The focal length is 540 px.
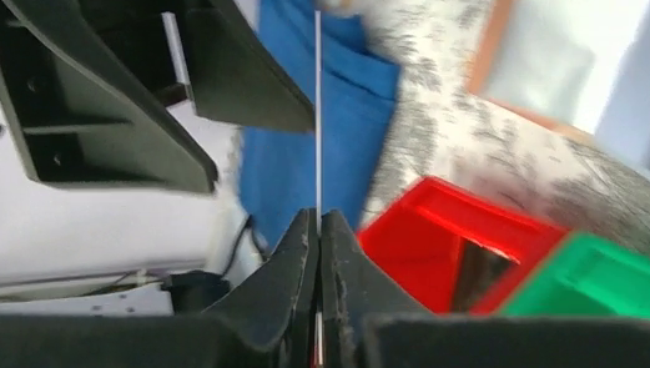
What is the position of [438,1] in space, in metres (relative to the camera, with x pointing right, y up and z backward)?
(0.083, 0.134, -0.388)

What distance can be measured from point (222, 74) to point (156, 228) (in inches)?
26.55

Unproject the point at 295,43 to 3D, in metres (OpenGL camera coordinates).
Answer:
(-0.030, 0.139, -0.526)

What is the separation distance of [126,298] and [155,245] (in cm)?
37.6

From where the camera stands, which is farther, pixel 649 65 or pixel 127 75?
pixel 649 65

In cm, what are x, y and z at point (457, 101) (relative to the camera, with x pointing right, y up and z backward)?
(9.3, 5.8, -37.6)

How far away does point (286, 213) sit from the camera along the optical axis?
58.2 cm

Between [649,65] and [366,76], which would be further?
[366,76]

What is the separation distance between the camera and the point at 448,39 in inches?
14.98

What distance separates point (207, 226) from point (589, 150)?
0.706m

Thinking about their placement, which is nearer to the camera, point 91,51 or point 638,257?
point 91,51

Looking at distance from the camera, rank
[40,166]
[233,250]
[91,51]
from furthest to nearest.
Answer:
[233,250], [40,166], [91,51]

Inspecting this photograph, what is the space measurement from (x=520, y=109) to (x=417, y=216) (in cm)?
10.4

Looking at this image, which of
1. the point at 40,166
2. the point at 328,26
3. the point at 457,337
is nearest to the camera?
the point at 457,337

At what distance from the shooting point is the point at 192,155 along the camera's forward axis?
17.4 centimetres

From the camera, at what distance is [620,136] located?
0.248 m

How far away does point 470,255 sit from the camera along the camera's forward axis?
0.347 metres

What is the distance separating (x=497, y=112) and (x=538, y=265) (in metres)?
0.120

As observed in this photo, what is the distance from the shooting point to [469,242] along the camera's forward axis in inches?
13.73

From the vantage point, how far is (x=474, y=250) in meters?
0.344

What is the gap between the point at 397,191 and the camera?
1.453ft

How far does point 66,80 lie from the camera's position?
0.193m
